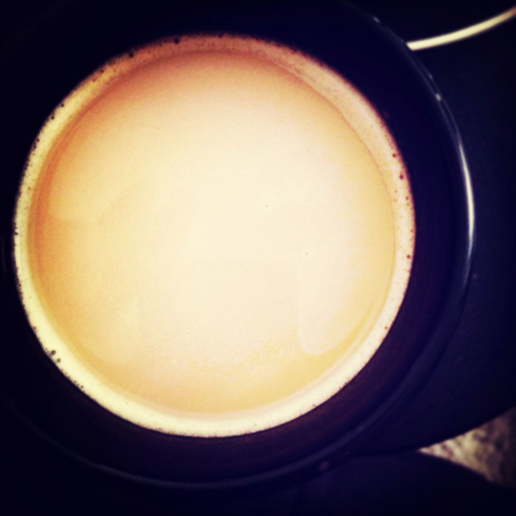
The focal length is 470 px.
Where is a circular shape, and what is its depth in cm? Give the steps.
Location: (213, 237)
Edge pixels: (82, 388), (342, 82)
Apparent size = √((342 − 82)² + (388 − 82)²) = 402 px
Real size ≈ 7.3 cm
Distance from the camera = focal length × real size ÷ apparent size = 470 × 7.3 ÷ 402 = 8.5 cm
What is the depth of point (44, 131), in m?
0.08
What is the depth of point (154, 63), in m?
0.08
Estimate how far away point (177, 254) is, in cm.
8.6
